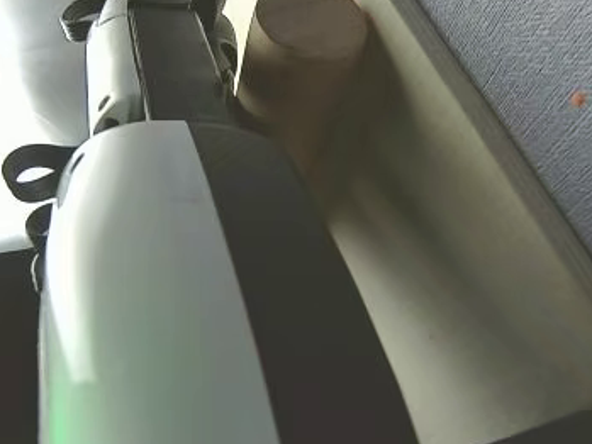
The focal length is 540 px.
1. Need to know the nearer one: point [435, 165] or point [165, 212]. Tell me briefly.
Closer: point [165, 212]
2. Depth estimate for point [77, 214], please. (in millimetres) Tell me briefly.
72 millimetres, roughly.
3. Depth estimate for point [458, 377], please. (in millimetres) Answer in a sentence.
It's 126 millimetres away.
4. What's the camera's distance to point [275, 49] in millimetres? Answer in a sentence.
It's 112 millimetres away.
5. Is point [390, 282] farther from the camera than point [267, 300], or is it the other way around? Tell me briefly.
Farther: point [390, 282]
6. How far from point [275, 49] is point [77, 214] in millimetres? Tell me briefly.
60 millimetres
7. Report the point-to-point distance between point [458, 377] and point [390, 282]. (in millimetres) Tell me briefly.
Roughly 31 millimetres.
